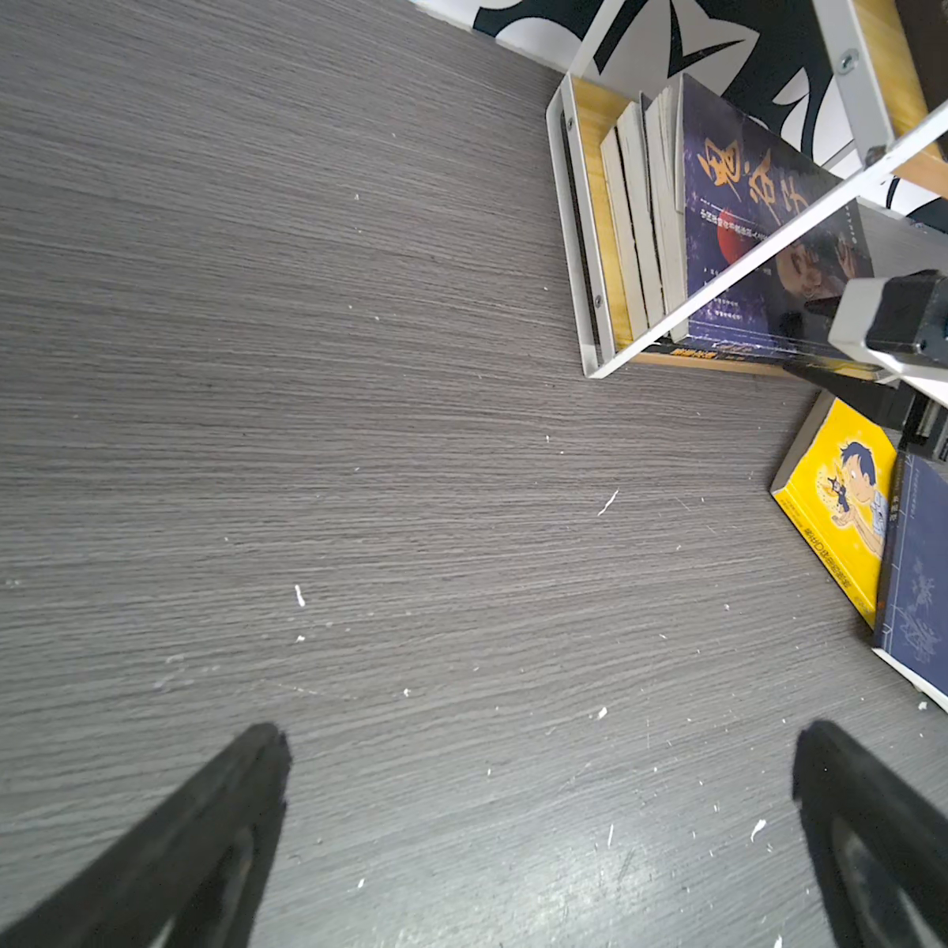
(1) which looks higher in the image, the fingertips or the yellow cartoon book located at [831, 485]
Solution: the yellow cartoon book located at [831, 485]
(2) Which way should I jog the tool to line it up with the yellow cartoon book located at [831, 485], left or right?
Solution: right
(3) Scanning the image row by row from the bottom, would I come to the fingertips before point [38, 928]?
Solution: no
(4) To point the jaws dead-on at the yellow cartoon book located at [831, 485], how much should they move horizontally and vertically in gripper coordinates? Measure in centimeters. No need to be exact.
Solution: 24 right / 13 down
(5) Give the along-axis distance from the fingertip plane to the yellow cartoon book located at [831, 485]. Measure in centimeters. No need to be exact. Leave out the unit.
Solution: 31
